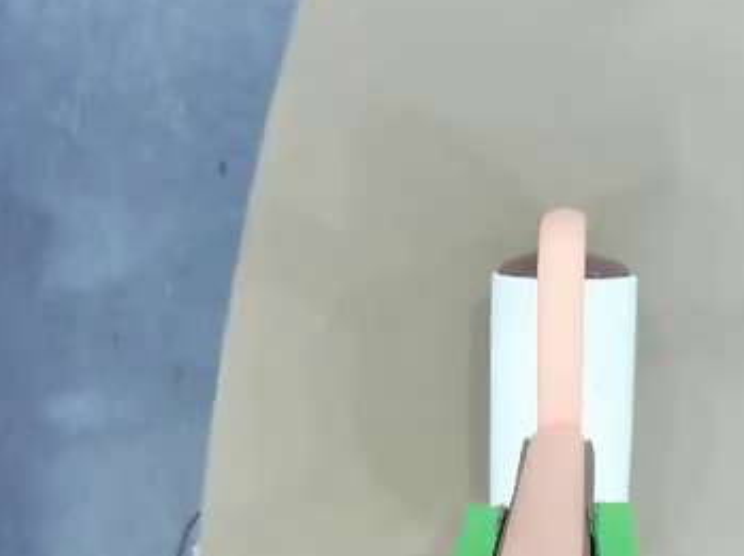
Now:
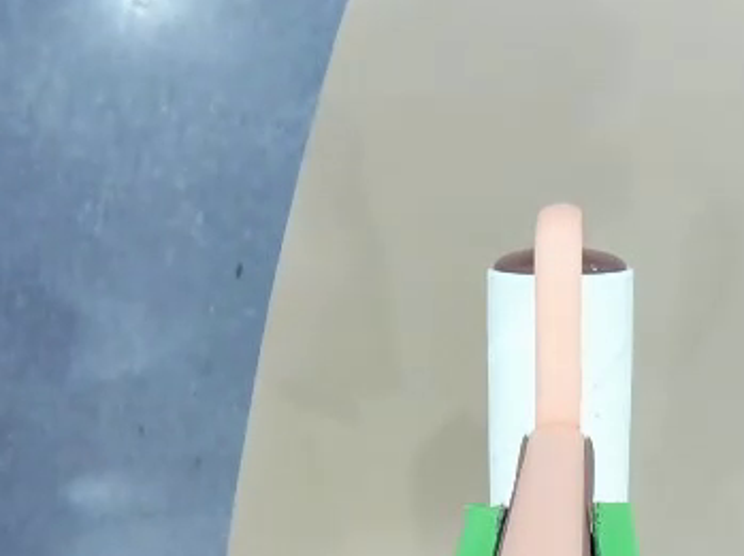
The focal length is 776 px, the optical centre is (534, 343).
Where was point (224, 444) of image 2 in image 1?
[208, 353]
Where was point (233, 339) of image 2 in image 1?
[216, 241]
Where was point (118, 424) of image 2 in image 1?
[95, 335]
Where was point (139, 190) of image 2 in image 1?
[115, 83]
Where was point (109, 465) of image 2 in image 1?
[87, 378]
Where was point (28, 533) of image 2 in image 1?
[5, 452]
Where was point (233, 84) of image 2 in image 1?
out of view
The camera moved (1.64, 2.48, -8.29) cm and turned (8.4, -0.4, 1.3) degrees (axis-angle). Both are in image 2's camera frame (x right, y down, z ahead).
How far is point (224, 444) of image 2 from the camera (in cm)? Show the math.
Match in image 1: (208, 353)
Lens distortion: too large to triangulate
Depth by eye: about 114.7 cm
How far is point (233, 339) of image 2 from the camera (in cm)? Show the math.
Match in image 1: (216, 241)
Lens distortion: too large to triangulate
Depth by eye: about 114.5 cm
